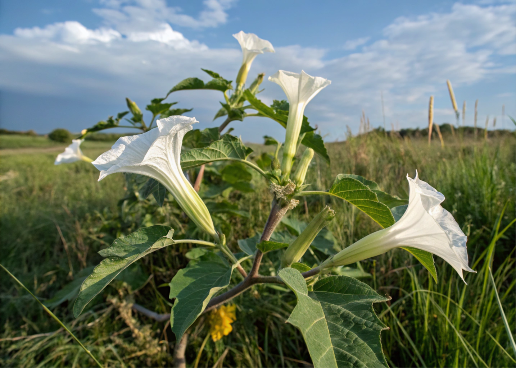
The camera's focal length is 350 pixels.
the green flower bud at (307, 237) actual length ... 8.0 centimeters
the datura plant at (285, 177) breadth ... 44.1 centimeters
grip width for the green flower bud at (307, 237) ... 1.5 centimeters
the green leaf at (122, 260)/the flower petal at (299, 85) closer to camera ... the green leaf
